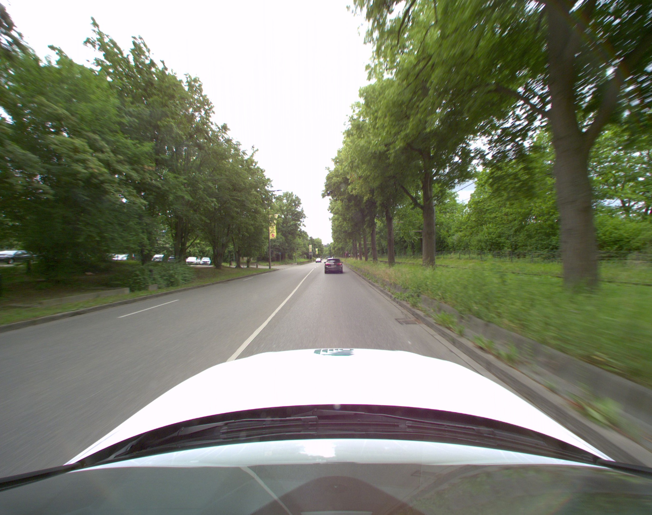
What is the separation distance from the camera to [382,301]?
844 centimetres

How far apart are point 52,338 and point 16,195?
23.3 ft

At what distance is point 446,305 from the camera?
5633 mm

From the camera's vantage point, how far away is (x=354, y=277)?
1797 centimetres

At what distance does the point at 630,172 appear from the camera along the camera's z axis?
20746 millimetres

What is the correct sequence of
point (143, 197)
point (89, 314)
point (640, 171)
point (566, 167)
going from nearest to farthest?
point (566, 167) < point (89, 314) < point (143, 197) < point (640, 171)

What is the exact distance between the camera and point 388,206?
54.2ft

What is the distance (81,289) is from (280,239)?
47.3 m

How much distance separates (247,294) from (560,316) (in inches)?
396

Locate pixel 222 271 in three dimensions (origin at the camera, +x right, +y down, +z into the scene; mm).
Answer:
(-10907, 1590, 24683)

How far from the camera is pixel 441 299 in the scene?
6.09 metres

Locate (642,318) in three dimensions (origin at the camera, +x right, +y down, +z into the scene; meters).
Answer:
(3.20, 0.64, 2.51)

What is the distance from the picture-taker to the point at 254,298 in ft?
30.9

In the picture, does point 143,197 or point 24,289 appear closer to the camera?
point 24,289

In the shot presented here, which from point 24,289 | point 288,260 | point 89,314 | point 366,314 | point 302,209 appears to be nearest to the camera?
point 366,314

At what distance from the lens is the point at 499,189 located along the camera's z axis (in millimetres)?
6737

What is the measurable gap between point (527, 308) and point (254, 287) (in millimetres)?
12109

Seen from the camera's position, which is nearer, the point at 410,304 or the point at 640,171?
the point at 410,304

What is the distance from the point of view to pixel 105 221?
9.93m

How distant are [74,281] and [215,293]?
700 cm

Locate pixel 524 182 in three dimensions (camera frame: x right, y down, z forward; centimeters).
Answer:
(496, -186, 623)

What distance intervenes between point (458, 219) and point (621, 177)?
69.5 feet
